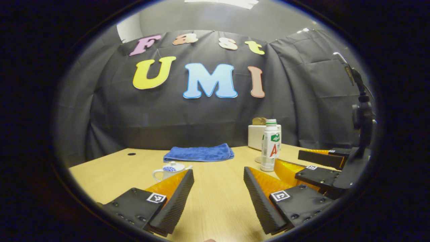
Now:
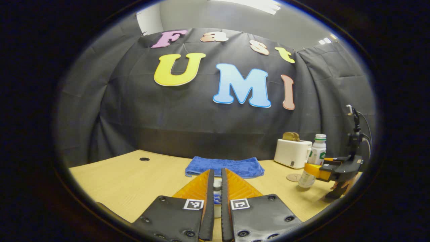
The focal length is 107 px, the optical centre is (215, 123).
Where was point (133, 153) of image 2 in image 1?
[122, 151]
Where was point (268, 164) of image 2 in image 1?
[242, 149]
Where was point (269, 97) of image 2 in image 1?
[235, 88]
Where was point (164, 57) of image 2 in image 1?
[140, 63]
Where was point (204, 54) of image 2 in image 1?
[174, 57]
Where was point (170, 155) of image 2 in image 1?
[153, 149]
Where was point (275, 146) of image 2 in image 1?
[247, 132]
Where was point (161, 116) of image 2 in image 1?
[142, 115]
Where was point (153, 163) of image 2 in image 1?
[138, 156]
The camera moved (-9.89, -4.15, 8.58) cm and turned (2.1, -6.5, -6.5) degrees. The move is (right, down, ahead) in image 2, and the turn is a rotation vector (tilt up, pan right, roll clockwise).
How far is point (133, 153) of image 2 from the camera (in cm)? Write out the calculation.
Match in image 1: (122, 151)
Lens distortion: too large to triangulate
Depth by eye: about 51.8 cm
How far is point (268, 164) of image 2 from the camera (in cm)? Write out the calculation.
Match in image 1: (242, 149)
Lens distortion: too large to triangulate
Depth by eye: about 55.1 cm
